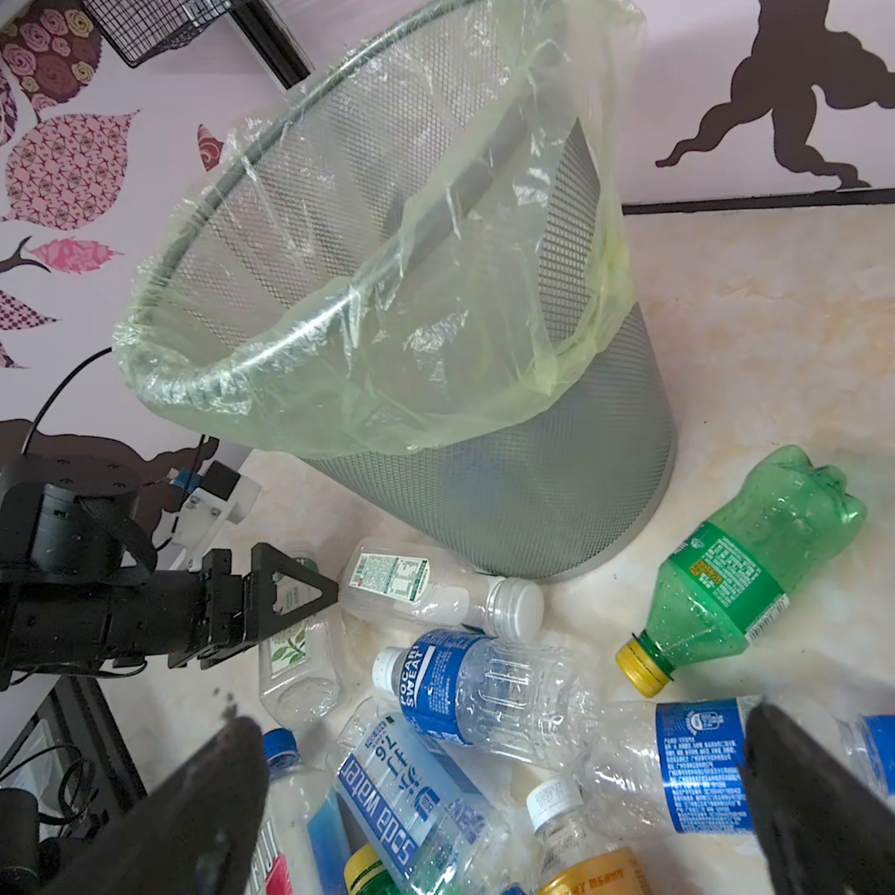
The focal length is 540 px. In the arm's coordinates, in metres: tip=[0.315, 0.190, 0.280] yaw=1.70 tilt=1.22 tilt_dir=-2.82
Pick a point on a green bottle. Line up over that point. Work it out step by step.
Green bottle: at (791, 521)
Where the gripper would land: (737, 854)
Gap right in the image ≈ 0.076 m
Gap up in the image ≈ 0.133 m
Image right, in the arm's axes = (cos(yaw), sin(yaw)) = (cos(1.70), sin(1.70)) = (-0.129, 0.992)
Image up, in the arm's axes = (-sin(yaw), cos(yaw)) = (-0.992, -0.129)
Move = gap right × image right + gap up × image up = 0.076 × (-0.129, 0.992) + 0.133 × (-0.992, -0.129) = (-0.142, 0.058) m
New position = tip + move = (0.315, 0.190) + (-0.142, 0.058) = (0.173, 0.248) m
Length of the move = √((-0.142)² + 0.058²) = 0.153 m
Lined up before moving (within 0.02 m)? 0.153 ≥ 0.02, so no
